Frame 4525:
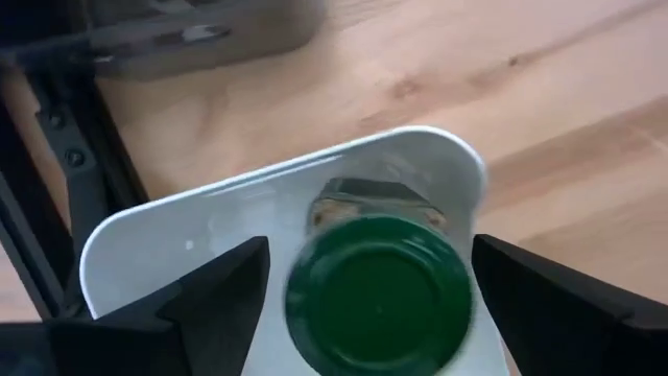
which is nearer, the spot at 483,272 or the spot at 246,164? The spot at 483,272
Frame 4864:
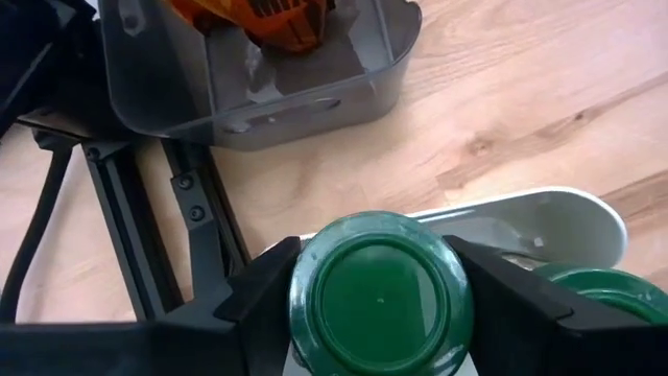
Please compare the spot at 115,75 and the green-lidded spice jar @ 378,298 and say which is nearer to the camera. The green-lidded spice jar @ 378,298
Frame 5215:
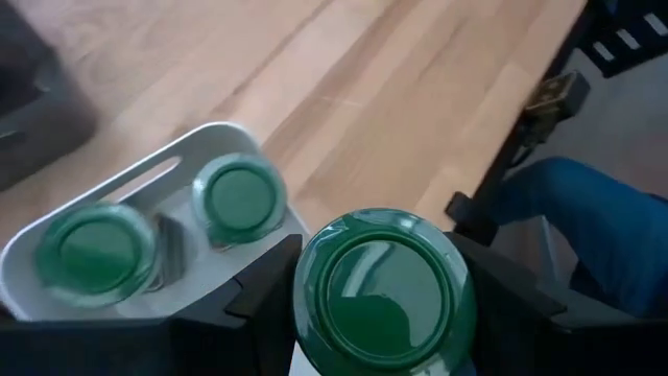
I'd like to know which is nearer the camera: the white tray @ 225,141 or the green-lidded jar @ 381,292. The green-lidded jar
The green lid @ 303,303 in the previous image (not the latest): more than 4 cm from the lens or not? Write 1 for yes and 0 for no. 1
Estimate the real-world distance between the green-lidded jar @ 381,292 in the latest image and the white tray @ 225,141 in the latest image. Roughly 15.9 cm
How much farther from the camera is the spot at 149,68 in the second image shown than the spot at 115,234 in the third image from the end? 6.4 cm
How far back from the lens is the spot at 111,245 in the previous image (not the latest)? Roughly 24.0 cm
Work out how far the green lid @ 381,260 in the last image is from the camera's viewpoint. Roughly 8.1 cm
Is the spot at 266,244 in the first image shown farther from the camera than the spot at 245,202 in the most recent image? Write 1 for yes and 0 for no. 0
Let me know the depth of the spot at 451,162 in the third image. Roughly 34.0 cm
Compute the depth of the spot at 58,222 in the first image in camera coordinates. Roughly 19.6 cm
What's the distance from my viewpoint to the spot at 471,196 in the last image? Roughly 34.3 cm
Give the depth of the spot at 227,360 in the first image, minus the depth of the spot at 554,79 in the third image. -28.5 cm
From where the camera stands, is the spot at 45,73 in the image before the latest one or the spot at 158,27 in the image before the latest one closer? The spot at 45,73 in the image before the latest one
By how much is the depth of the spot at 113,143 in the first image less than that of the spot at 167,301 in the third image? 6.3 cm
